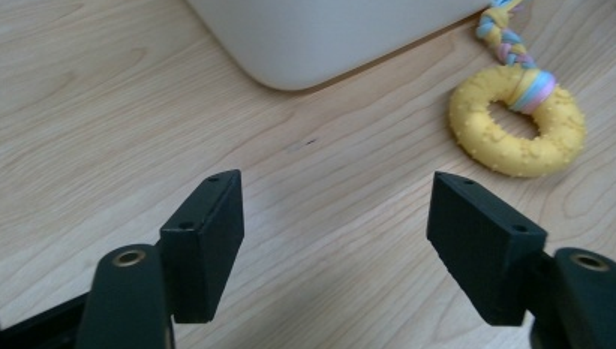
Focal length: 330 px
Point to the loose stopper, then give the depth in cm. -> I'd need a view that shows the loose stopper, and this one doesn't.
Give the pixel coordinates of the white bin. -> <325, 33>
